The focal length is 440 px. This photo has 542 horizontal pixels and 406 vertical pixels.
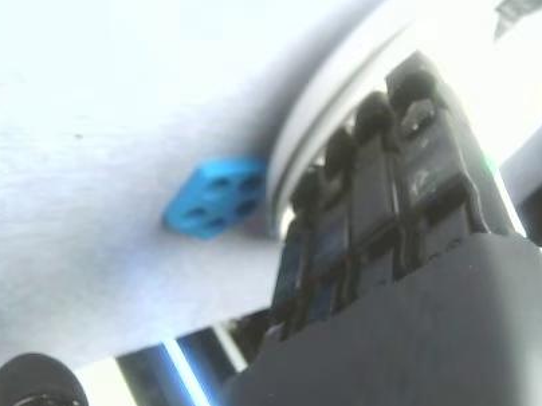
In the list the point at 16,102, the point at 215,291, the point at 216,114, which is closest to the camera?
the point at 16,102

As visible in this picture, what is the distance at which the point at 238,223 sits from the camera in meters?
0.23

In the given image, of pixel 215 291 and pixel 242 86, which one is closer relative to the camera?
pixel 242 86

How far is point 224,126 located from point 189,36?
0.147 ft

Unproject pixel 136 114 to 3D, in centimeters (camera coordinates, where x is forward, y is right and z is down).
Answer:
(15.4, -4.5, -2.9)

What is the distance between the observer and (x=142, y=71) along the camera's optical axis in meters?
0.14

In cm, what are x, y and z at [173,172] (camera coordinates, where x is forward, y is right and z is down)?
(18.7, -4.0, -1.2)

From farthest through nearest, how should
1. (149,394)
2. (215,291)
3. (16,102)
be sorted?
(149,394) → (215,291) → (16,102)

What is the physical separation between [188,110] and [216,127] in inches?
0.68

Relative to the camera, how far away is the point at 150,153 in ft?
0.56

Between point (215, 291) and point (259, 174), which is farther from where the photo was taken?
point (215, 291)

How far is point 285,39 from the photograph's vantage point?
164mm

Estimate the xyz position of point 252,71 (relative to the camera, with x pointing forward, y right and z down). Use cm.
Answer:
(16.8, -0.6, -4.7)

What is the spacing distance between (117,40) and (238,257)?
175 mm

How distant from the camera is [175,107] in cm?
16.1

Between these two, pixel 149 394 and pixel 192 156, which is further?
pixel 149 394

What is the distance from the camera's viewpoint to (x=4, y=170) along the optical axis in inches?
5.60

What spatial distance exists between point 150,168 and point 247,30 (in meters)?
0.06

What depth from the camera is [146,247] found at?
21.8 cm

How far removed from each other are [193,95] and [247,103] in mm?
25

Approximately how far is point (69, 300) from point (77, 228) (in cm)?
5.6

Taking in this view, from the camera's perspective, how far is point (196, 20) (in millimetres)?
140

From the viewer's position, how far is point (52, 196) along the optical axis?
161mm
